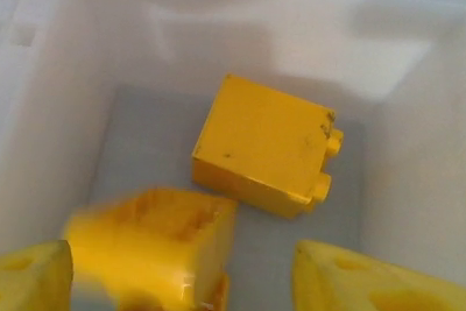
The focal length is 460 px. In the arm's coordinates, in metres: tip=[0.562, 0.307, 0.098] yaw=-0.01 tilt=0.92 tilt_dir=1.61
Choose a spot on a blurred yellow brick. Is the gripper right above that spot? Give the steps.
Blurred yellow brick: pixel (153, 253)
Where the gripper would land: (184, 266)
Error right in the picture ≈ -0.007 m
Error up in the picture ≈ 0.003 m
Picture right, in the arm's axes = (cos(yaw), sin(yaw)) = (cos(-0.01), sin(-0.01)) = (1.000, -0.010)
Picture up, in the arm's axes = (-sin(yaw), cos(yaw)) = (0.010, 1.000)
Move = error right * picture right + error up * picture up = -0.007 * (1.000, -0.010) + 0.003 * (0.010, 1.000) = (-0.007, 0.003) m
Target = tip + move = (0.562, 0.307) + (-0.007, 0.003) = (0.555, 0.310) m
Distance to move = sqrt((-0.007)^2 + 0.003^2) = 0.008 m
Lined up (within 0.02 m)? 0.008 < 0.02, so yes
